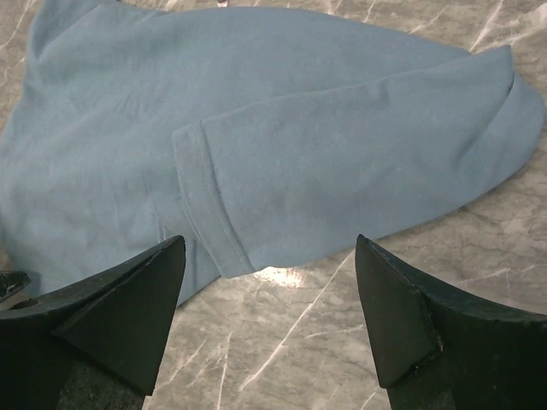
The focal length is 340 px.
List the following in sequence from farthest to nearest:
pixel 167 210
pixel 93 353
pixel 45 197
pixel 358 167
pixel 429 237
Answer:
pixel 45 197 → pixel 167 210 → pixel 429 237 → pixel 358 167 → pixel 93 353

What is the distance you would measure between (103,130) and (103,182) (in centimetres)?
4.5

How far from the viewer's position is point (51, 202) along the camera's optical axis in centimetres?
29.2

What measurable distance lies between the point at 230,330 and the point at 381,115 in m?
0.206

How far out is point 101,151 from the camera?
0.896 feet

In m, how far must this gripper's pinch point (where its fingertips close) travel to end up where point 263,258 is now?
0.094

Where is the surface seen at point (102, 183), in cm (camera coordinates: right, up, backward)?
(-14.5, 1.6, -27.2)

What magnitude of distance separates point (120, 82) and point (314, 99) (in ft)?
0.599

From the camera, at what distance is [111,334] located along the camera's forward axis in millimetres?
86

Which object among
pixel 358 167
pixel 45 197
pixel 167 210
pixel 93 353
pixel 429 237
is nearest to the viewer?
pixel 93 353

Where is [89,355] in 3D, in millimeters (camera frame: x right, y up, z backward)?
(-44, -35, -76)

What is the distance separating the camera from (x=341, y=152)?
0.213 m

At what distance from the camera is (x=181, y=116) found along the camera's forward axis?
0.252m

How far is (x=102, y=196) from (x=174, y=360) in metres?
0.157

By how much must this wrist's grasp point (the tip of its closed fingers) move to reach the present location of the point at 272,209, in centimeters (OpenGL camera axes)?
(0.0, 1.4, -7.4)

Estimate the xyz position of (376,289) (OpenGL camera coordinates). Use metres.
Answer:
(0.032, -0.029, -0.113)

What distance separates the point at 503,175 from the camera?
20.2 cm

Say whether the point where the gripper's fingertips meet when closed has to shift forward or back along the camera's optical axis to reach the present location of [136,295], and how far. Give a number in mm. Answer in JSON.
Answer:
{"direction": "back", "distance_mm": 50}

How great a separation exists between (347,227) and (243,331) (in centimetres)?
13.0

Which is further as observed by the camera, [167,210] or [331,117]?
[167,210]

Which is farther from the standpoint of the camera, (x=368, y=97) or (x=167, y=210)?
(x=167, y=210)

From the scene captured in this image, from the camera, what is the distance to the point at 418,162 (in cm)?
21.0

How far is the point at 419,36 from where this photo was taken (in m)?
0.234

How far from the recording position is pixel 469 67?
20.3 centimetres

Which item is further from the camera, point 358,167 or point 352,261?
point 352,261

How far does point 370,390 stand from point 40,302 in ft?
0.792

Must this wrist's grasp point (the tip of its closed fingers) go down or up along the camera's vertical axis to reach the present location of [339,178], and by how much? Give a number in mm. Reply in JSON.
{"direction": "up", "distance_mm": 34}
